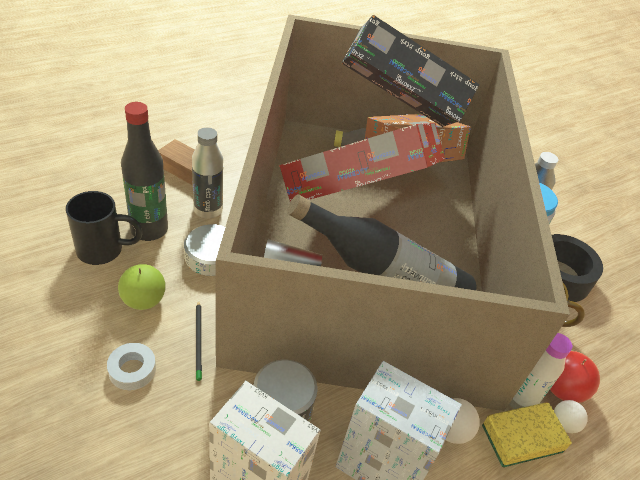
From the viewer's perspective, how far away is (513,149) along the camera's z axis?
3.096ft

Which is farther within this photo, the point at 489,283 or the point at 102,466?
the point at 489,283

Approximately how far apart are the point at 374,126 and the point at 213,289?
1.254 feet

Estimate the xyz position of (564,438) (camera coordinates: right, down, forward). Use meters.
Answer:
(0.316, 0.257, 0.798)

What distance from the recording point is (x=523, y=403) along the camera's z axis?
0.83 metres

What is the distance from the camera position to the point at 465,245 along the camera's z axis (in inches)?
41.74

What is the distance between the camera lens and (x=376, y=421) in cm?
65.0

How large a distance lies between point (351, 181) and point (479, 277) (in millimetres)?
301

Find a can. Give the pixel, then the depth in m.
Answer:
[203, 248], 0.940 m

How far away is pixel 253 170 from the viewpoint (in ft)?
2.62

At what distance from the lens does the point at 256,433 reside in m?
0.62

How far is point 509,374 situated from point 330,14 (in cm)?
113.1

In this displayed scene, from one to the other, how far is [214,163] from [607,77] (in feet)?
3.61

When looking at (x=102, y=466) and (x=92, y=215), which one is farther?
(x=92, y=215)

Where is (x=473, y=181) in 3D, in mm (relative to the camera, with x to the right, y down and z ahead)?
(288, -110, 1156)

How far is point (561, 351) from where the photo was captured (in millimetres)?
757

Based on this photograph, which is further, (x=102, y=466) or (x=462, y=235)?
(x=462, y=235)

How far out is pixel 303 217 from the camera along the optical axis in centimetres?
81.1
